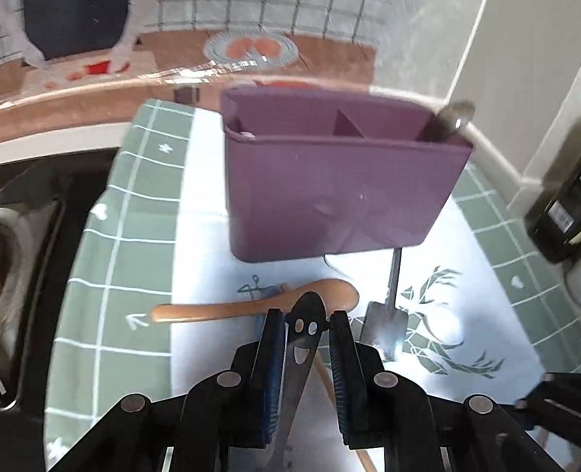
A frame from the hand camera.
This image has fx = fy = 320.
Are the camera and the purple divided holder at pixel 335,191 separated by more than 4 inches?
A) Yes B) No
A
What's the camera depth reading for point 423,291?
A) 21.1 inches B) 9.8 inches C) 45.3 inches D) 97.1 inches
B
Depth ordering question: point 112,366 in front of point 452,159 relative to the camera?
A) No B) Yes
B
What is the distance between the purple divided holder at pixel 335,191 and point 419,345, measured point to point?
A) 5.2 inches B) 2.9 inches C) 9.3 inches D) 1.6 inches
A
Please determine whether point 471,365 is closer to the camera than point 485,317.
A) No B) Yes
B
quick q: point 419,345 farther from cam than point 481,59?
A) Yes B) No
B
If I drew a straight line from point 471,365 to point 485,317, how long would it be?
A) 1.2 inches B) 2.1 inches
B
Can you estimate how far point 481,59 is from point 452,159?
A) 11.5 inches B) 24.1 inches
A
